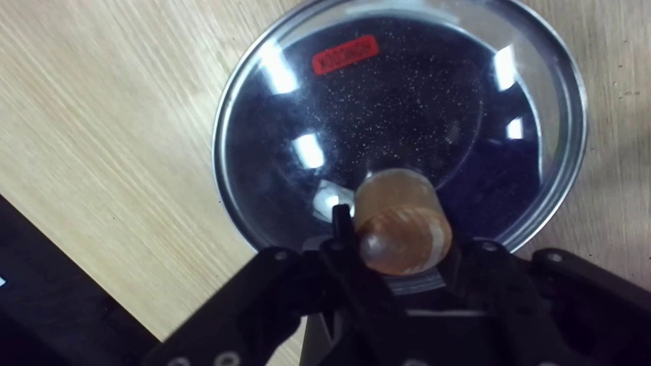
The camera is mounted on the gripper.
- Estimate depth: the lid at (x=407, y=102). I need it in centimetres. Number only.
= 17.5
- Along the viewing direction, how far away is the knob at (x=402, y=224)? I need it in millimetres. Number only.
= 140
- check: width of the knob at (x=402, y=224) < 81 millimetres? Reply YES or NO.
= YES
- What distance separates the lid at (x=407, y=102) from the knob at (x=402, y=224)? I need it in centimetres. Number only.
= 6.5
